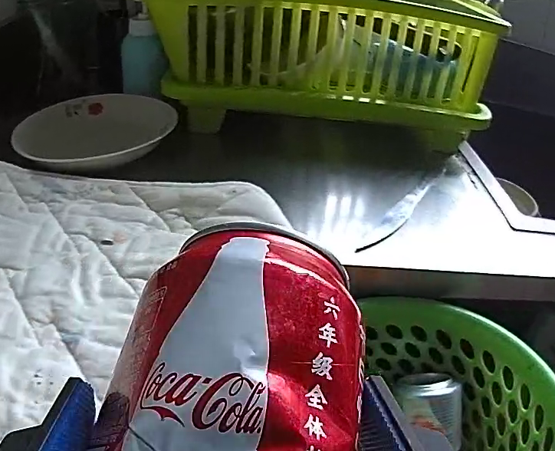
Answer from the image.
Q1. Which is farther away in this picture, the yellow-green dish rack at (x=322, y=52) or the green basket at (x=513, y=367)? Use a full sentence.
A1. Of the yellow-green dish rack at (x=322, y=52) and the green basket at (x=513, y=367), the one farther from the camera is the yellow-green dish rack.

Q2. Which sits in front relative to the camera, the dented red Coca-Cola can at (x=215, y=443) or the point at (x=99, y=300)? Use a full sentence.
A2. Of the dented red Coca-Cola can at (x=215, y=443) and the point at (x=99, y=300), the lower depth value goes to the dented red Coca-Cola can at (x=215, y=443).

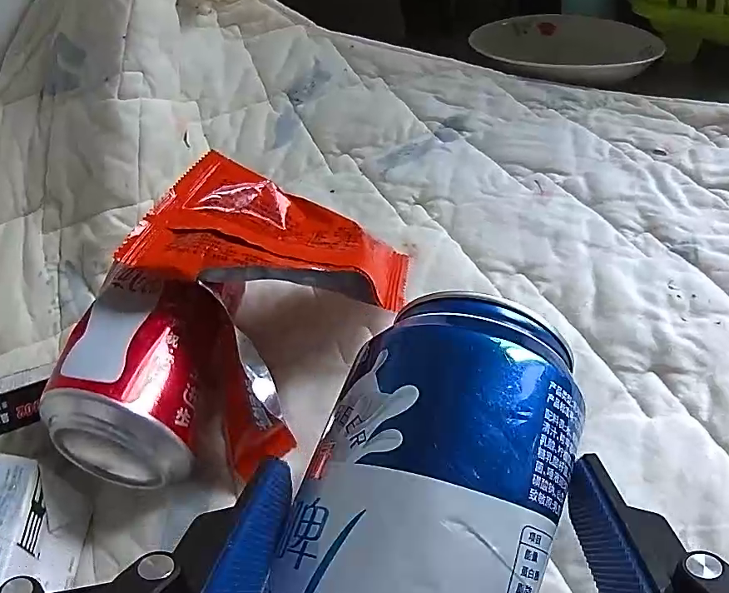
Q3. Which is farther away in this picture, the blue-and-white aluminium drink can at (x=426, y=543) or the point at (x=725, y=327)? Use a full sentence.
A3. Of the blue-and-white aluminium drink can at (x=426, y=543) and the point at (x=725, y=327), the one farther from the camera is the point at (x=725, y=327).

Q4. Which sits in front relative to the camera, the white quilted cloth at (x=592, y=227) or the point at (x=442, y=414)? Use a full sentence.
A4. Of the white quilted cloth at (x=592, y=227) and the point at (x=442, y=414), the lower depth value goes to the point at (x=442, y=414).

